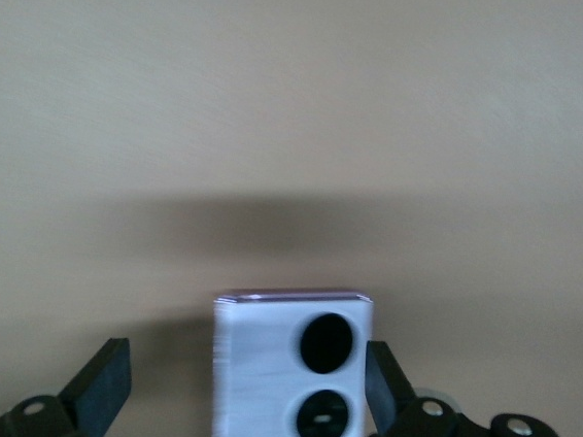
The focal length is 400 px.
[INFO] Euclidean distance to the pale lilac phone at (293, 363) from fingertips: 30 millimetres
